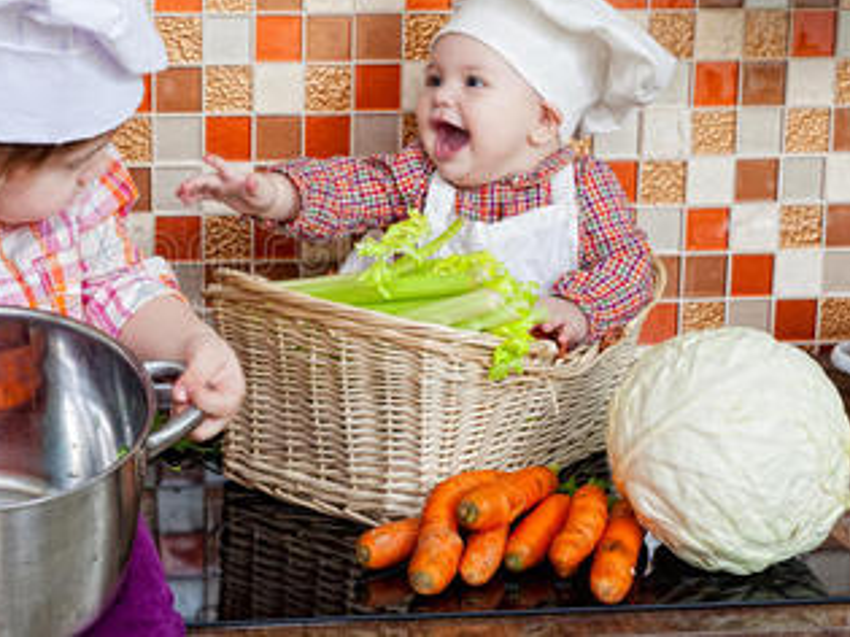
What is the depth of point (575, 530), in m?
1.17
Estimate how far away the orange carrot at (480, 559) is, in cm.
116.1
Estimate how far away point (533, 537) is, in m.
1.19
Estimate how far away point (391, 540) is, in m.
1.19
